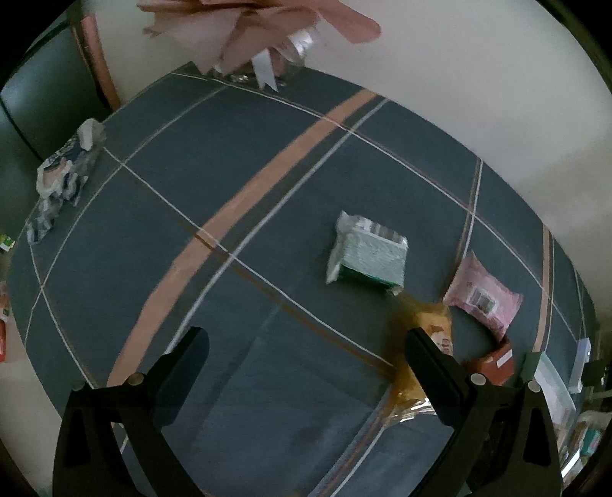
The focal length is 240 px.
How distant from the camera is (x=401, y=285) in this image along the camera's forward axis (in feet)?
0.621

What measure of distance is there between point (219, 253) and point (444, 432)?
0.956 ft

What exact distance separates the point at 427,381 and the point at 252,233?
18.6 cm

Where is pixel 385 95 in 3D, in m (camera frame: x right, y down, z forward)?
(0.145, -0.301, 0.324)

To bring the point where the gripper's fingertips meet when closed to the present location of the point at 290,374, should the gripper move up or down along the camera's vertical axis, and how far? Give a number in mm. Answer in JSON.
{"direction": "down", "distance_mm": 57}

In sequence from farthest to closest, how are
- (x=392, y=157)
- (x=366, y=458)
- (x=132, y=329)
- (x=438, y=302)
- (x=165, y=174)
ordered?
(x=392, y=157)
(x=165, y=174)
(x=438, y=302)
(x=132, y=329)
(x=366, y=458)

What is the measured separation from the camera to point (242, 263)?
205mm

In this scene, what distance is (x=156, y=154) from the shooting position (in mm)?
244

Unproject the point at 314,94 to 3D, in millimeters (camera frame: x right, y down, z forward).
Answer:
(16, -271, 307)

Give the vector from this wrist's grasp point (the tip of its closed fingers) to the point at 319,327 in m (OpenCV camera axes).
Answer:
(0.013, 0.020, 0.062)

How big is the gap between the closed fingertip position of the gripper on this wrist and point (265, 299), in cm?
7.4

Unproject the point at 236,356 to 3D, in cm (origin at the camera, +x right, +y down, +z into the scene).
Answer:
(-5.6, 7.7, 17.8)

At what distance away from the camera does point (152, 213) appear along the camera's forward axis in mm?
215

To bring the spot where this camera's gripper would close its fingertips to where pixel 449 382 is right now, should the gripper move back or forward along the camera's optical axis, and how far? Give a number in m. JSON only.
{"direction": "back", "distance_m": 0.066}

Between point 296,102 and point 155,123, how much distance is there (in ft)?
0.739

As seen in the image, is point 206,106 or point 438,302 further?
point 206,106

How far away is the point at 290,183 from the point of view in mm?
239

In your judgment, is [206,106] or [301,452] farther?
[206,106]

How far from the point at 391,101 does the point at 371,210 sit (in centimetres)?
26.4

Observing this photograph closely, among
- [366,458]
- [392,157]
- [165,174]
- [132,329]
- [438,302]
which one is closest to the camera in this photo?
[366,458]

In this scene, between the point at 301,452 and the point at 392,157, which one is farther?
the point at 392,157

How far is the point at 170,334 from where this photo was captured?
177mm

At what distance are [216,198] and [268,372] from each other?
0.175m

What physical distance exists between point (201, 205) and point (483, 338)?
0.342 m

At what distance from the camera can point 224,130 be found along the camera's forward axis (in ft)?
0.862

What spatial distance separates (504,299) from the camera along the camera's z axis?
0.585 feet

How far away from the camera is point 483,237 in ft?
0.793
